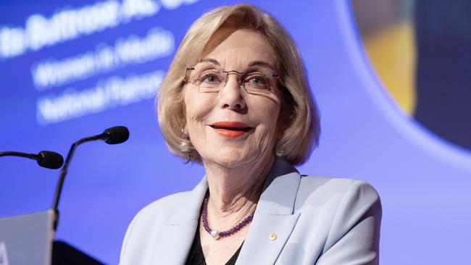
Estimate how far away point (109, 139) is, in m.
4.893
